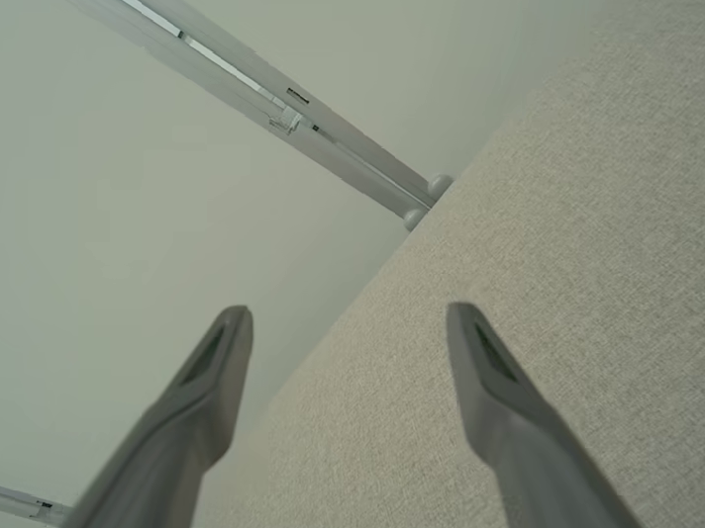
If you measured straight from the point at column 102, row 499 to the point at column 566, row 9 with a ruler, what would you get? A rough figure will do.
30 inches
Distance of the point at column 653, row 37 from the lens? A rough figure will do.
12 inches
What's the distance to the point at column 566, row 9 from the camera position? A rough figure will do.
25 inches
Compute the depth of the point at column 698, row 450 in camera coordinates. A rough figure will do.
7 inches
